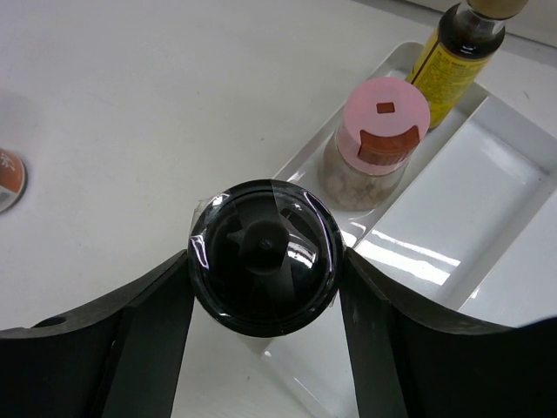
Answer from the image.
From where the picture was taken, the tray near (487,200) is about 27.8 centimetres away.
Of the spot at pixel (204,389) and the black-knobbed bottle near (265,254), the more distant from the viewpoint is the spot at pixel (204,389).
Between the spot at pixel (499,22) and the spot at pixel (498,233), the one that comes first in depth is the spot at pixel (499,22).
